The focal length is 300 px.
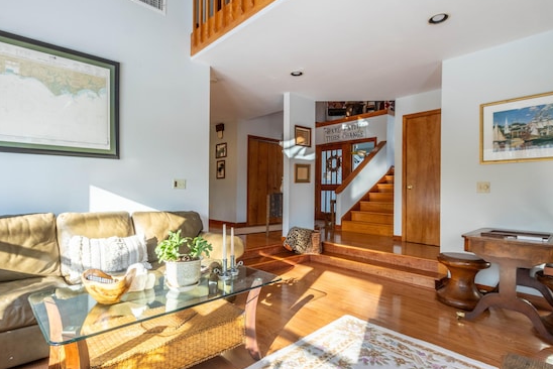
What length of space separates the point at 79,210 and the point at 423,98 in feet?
16.3

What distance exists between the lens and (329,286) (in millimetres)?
3372

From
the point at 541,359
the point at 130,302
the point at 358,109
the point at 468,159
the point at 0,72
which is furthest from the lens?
the point at 358,109

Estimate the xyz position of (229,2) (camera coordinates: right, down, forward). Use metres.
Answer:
(-0.47, -1.81, 3.06)

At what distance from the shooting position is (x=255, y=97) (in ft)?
16.7

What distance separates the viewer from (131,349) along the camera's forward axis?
4.78 feet

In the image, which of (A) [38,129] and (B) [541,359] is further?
(A) [38,129]

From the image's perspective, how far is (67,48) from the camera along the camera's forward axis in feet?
8.75

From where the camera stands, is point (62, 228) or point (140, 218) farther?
point (140, 218)

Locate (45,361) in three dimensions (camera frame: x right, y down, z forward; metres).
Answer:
(-1.47, 1.13, 1.84)

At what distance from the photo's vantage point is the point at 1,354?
5.40ft

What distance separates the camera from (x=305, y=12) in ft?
8.50

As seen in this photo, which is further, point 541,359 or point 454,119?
point 454,119

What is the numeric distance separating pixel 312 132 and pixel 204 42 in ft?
8.04

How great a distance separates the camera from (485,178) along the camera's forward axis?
333cm

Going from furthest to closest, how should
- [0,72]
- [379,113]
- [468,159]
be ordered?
[379,113], [468,159], [0,72]

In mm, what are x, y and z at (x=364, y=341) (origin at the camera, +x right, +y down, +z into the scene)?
(624, 1117, 2136)

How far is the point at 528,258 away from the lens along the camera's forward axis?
232 cm

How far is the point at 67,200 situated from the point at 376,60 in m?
3.54

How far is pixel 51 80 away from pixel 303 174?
11.7ft

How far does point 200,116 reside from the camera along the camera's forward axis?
3670mm

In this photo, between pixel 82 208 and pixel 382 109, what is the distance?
6642 millimetres

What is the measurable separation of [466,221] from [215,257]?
281 cm
